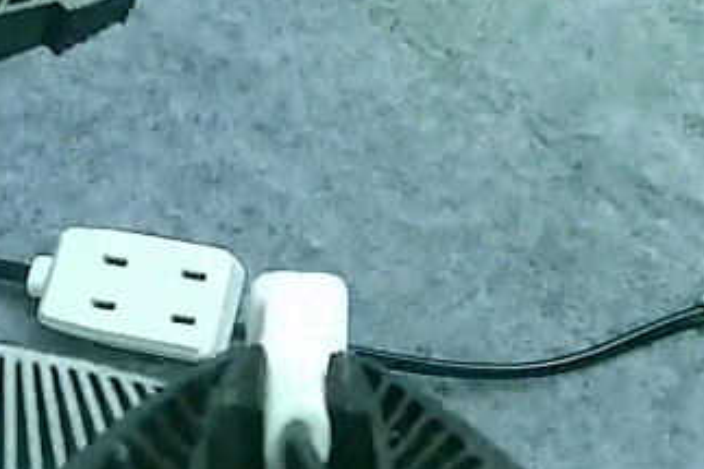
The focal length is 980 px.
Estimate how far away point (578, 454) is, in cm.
26.2
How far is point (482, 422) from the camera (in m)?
0.264
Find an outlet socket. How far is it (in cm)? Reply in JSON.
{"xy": [138, 293], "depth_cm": 25.5}
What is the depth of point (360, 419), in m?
0.113
